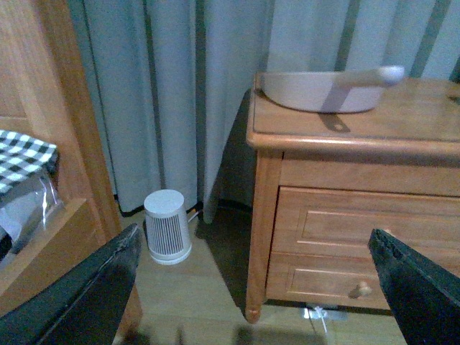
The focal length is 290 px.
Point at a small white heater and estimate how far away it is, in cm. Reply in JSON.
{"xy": [167, 225], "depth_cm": 77.4}
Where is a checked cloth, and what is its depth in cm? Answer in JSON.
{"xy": [25, 154], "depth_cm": 37.7}
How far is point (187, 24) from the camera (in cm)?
67.8
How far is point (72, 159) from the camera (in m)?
0.401
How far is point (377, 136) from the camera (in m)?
0.403
